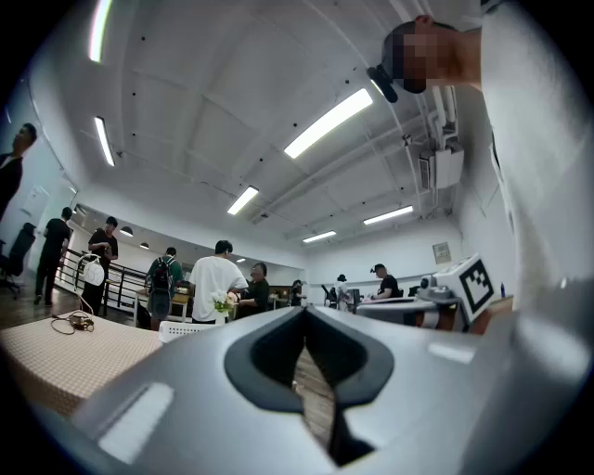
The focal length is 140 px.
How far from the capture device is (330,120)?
3.987ft

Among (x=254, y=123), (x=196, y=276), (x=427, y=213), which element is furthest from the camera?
(x=427, y=213)

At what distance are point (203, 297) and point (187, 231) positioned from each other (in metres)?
2.962

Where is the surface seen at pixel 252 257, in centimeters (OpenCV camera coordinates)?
(-147.1, 66.1, 437.2)

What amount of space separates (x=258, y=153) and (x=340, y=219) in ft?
9.647

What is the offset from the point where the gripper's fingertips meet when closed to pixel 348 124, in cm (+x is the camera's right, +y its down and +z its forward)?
(80.7, -189.0, 174.3)

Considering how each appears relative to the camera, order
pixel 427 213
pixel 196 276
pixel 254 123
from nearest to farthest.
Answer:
pixel 196 276
pixel 254 123
pixel 427 213

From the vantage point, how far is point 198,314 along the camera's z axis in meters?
1.098

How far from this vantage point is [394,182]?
2.600 meters

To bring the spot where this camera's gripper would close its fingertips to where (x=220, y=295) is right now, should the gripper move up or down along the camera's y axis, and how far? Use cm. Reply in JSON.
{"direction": "down", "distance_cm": 36.3}

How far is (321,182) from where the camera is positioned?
112.64 inches

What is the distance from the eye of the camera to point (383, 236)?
165.79 inches

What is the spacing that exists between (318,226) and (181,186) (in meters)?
4.469

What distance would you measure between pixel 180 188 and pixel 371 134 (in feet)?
15.633

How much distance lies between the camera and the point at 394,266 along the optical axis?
148.30 inches

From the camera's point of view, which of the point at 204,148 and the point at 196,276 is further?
the point at 204,148

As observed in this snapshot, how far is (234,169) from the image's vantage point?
9.321 feet

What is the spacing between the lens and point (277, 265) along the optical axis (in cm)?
560.1

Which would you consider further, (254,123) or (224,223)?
(224,223)

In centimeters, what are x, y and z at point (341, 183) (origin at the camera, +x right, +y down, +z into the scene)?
(96.2, -121.9, 297.7)

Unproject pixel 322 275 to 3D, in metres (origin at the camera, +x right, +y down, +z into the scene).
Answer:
(0.942, 1.496, 5.338)

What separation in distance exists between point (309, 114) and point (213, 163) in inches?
91.27

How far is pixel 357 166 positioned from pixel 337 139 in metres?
0.627

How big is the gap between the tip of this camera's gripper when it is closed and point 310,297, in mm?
5813

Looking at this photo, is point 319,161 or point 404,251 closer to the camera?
point 319,161

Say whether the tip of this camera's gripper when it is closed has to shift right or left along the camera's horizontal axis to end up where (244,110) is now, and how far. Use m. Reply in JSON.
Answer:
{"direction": "left", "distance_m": 0.884}

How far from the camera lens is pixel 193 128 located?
1.867 m
